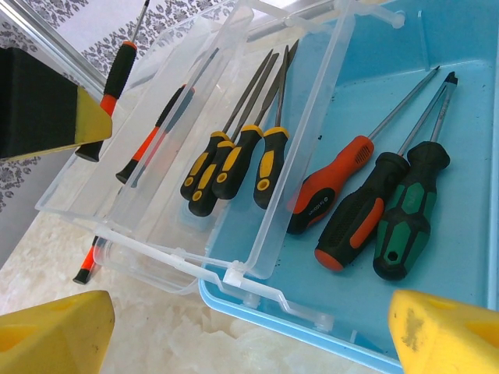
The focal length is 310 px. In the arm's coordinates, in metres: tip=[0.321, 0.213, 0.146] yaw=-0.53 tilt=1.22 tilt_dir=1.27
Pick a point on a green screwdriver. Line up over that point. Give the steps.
Green screwdriver: at (404, 229)
Going straight down, the gripper lands at: (326, 348)
Error right in the picture: about 0.047 m
Error up in the picture: about 0.069 m
Picture right, in the arm's axes = (cos(yaw), sin(yaw)) = (cos(-0.53), sin(-0.53)) = (0.863, -0.506)
Picture up, in the arm's axes = (-sin(yaw), cos(yaw)) = (0.506, 0.863)
Move = error right * picture right + error up * picture up = 0.047 * (0.863, -0.506) + 0.069 * (0.506, 0.863) = (0.075, 0.036) m
New position = tip + move = (0.321, 0.213) + (0.075, 0.036) = (0.396, 0.249) m
Length of the move = sqrt(0.075^2 + 0.036^2) = 0.083 m
Lined up to begin with (within 0.02 m)? 0.083 >= 0.02, so no
